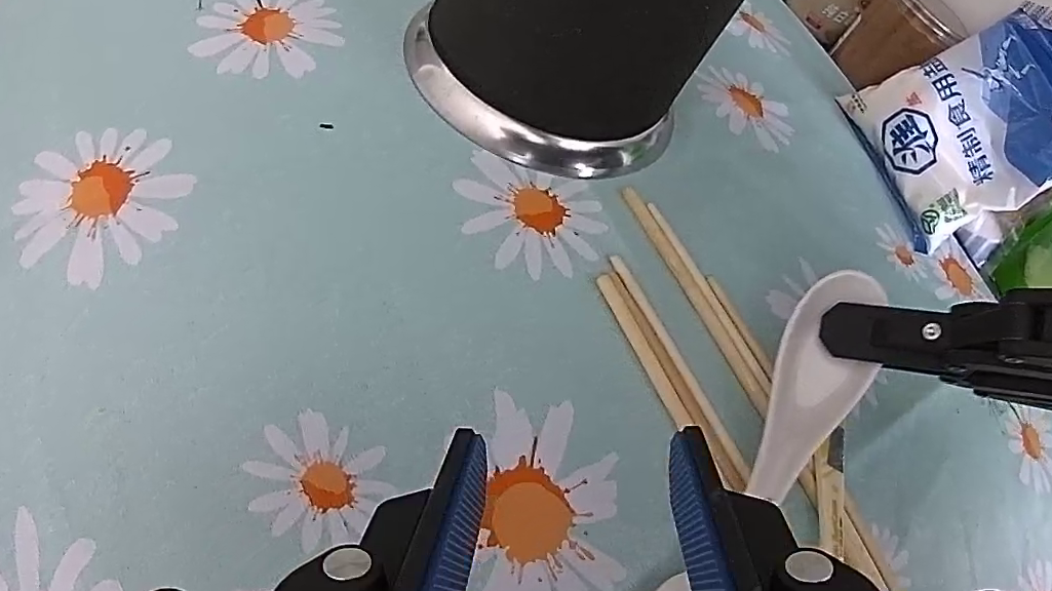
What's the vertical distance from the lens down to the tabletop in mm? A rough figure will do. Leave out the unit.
161
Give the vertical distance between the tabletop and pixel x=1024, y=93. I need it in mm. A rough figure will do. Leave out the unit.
93
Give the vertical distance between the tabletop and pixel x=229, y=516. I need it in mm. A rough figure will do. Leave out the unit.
0
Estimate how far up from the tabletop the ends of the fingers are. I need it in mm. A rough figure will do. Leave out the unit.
43
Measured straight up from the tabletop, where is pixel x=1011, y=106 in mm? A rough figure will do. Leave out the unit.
82
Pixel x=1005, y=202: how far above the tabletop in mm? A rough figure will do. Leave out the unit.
42
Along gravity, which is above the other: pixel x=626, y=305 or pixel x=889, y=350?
pixel x=889, y=350
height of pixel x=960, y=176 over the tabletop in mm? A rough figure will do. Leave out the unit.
34
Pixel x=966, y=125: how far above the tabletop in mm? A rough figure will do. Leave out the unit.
54
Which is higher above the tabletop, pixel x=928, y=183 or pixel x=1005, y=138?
pixel x=1005, y=138
